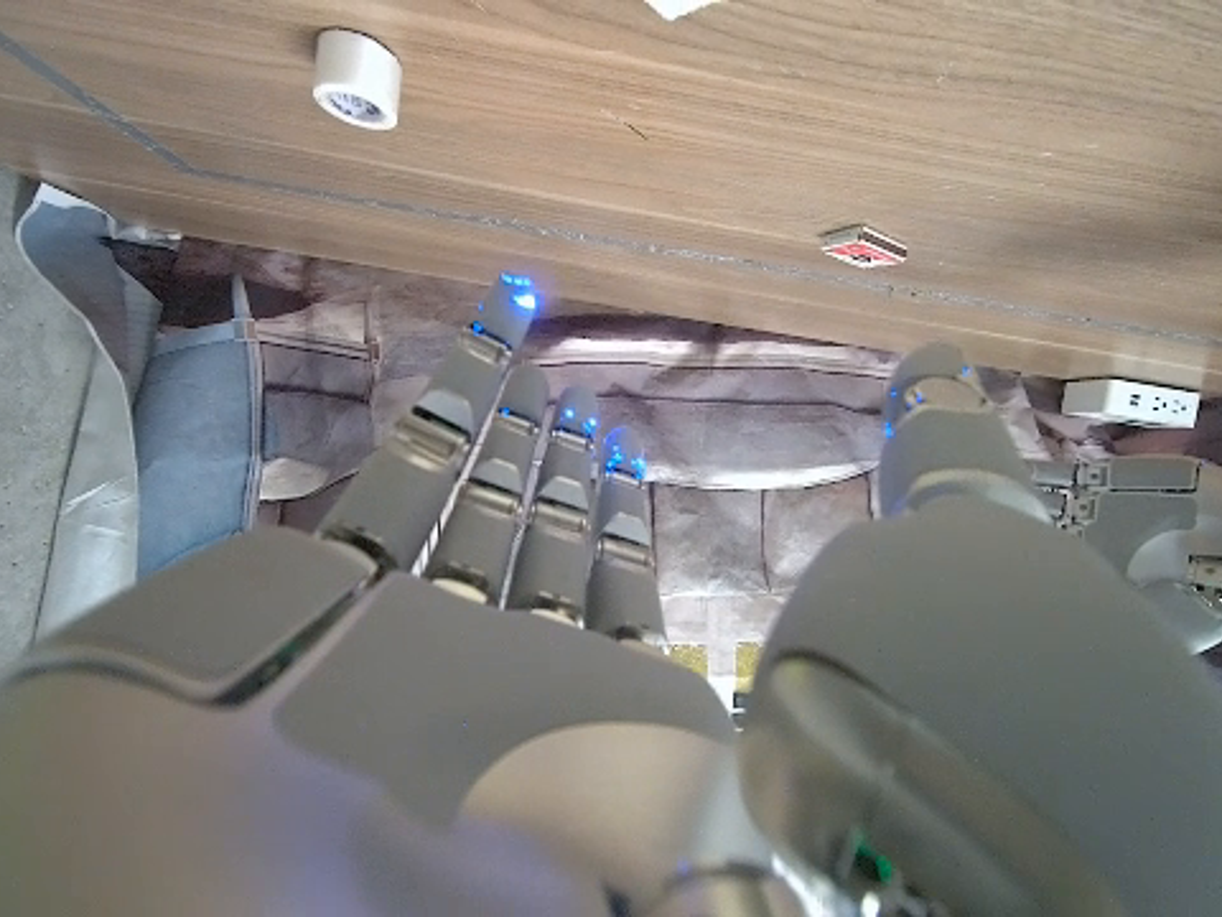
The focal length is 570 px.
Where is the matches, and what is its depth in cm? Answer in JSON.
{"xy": [861, 248], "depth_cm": 42.5}
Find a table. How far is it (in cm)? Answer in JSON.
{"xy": [798, 103], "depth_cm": 28.3}
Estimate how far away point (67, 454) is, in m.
0.685
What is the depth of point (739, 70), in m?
0.266
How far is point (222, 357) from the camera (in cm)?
73.4
